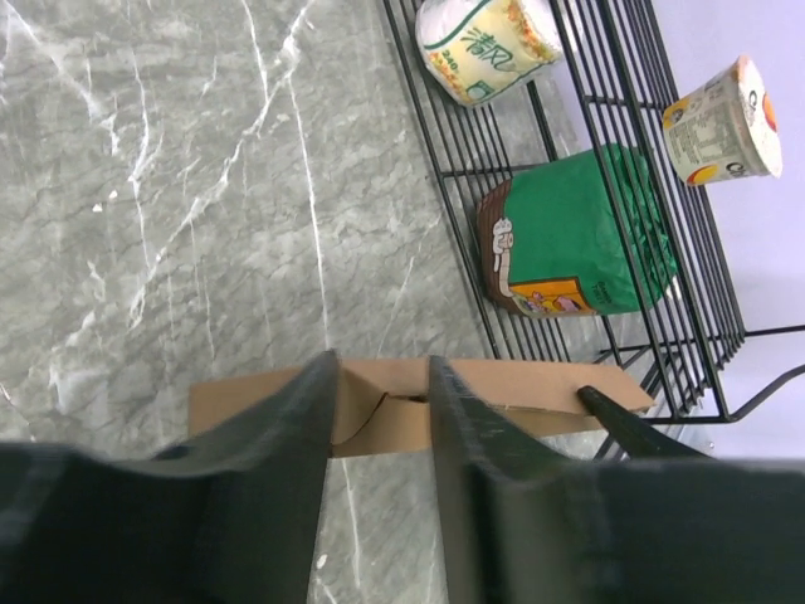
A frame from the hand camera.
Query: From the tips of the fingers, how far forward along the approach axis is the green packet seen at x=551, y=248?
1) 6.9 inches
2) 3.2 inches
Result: 1
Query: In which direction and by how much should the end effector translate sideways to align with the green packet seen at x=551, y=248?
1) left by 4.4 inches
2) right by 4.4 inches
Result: 2
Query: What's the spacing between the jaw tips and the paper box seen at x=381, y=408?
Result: 0.6 inches
